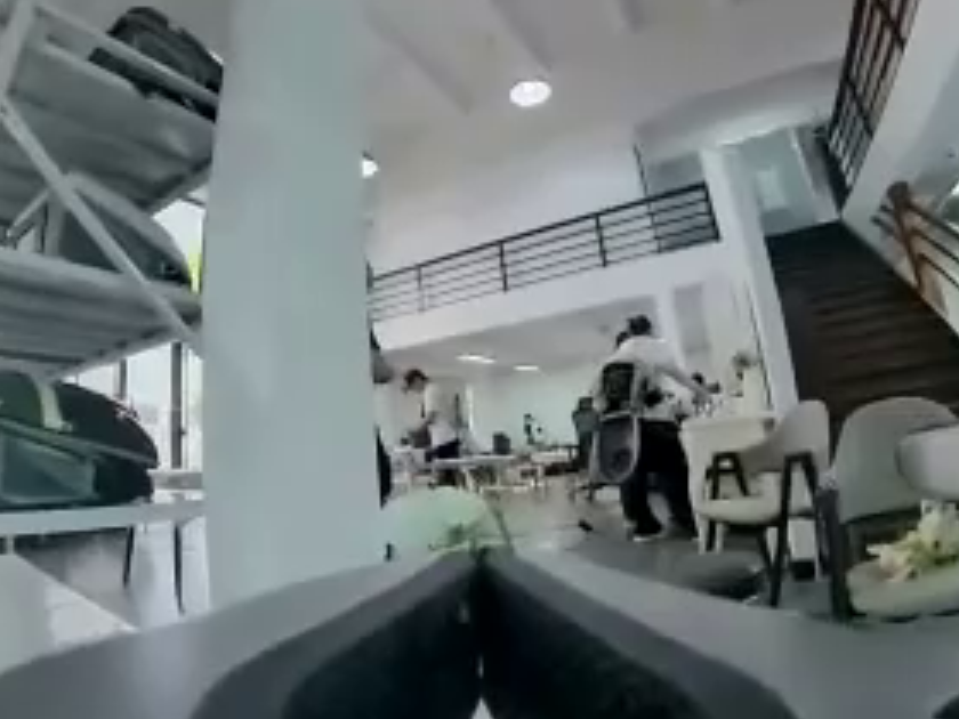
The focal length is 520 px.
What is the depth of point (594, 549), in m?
3.222
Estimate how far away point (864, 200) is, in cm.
442.5
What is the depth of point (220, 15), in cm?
194.7
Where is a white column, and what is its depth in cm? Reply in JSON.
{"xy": [292, 487], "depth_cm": 78.0}
